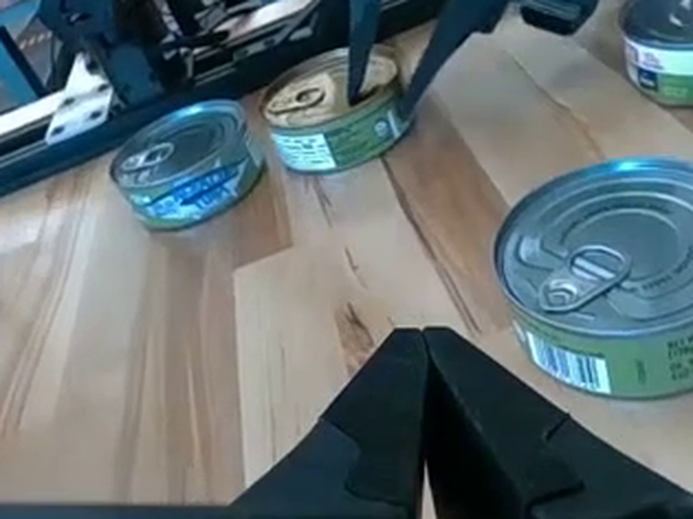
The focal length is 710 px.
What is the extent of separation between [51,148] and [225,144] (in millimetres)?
186

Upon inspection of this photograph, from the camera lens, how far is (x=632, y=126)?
32.9cm

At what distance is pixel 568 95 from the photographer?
0.368 metres

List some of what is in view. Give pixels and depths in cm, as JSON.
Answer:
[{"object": "green label", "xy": [672, 359], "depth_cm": 20.6}]

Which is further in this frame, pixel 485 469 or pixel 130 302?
pixel 130 302

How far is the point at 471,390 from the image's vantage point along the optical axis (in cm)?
8.2

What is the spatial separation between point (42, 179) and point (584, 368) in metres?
0.432

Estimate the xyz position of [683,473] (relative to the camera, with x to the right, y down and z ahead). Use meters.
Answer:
(0.095, 0.060, 0.199)

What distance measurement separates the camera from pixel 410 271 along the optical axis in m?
0.306

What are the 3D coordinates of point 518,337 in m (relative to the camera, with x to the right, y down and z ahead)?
(0.060, 0.027, 0.250)

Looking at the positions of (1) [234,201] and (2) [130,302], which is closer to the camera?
(2) [130,302]

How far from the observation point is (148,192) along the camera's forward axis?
0.393 metres

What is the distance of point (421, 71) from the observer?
375mm

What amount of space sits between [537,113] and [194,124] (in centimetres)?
19.8

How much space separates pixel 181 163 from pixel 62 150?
165 mm

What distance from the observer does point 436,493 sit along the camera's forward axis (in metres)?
0.092

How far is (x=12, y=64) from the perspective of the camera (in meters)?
1.480
